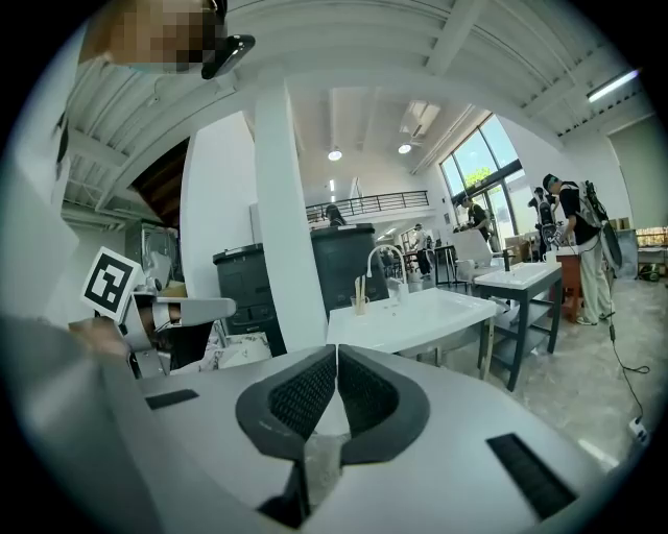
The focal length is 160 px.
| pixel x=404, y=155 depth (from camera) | 554.4cm |
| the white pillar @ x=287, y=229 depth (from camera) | 72.2cm |
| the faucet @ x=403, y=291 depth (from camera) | 85.0cm |
